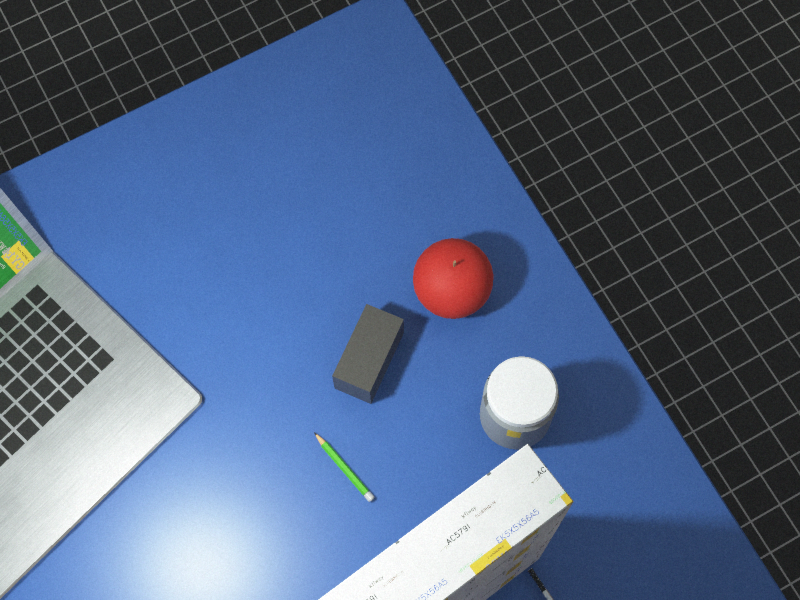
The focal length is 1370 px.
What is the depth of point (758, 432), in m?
2.02
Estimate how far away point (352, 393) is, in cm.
130.7
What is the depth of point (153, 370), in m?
1.31
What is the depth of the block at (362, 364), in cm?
129.4
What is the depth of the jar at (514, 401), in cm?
122.0
